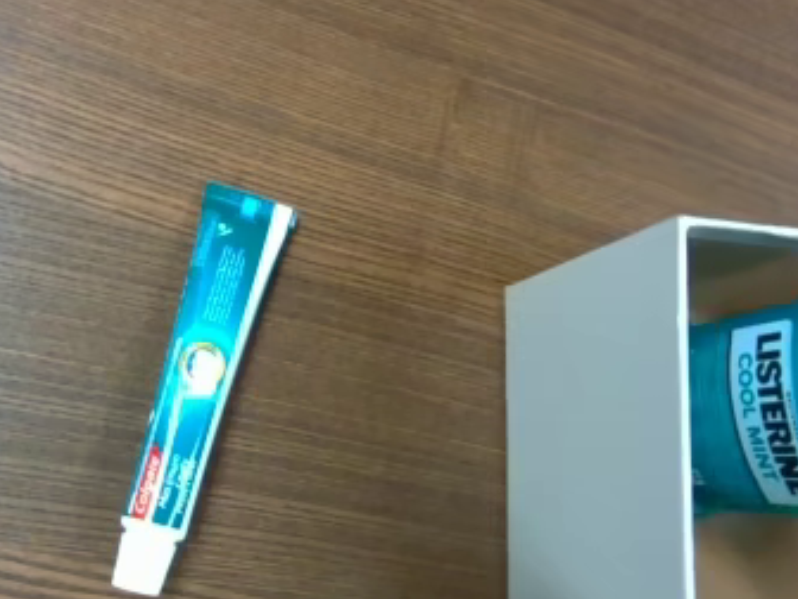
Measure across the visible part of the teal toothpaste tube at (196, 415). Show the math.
Real size ≈ 14.2 cm
Opposite edges: (151, 594), (253, 196)
Size in the image = √((253 − 151)² + (594 − 196)²) = 411 px
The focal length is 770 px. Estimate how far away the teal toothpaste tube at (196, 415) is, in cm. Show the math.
Depth = focal length × real size / size in the image = 770 × 14.2 / 411 = 26.6 cm
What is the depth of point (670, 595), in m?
0.207
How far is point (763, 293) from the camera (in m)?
0.289
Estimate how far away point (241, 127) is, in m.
0.289
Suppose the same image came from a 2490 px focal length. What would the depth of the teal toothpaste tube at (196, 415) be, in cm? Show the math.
Depth = focal length × real size / size in the image = 2490 × 14.2 / 411 = 86.0 cm
